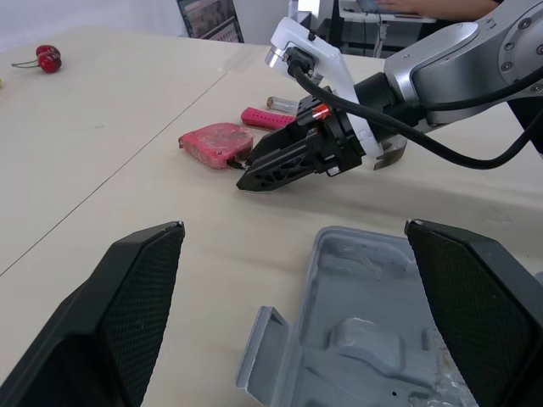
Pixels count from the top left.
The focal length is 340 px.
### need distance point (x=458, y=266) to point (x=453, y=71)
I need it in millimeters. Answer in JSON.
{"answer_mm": 173}

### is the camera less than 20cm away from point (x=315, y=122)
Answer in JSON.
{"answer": false}

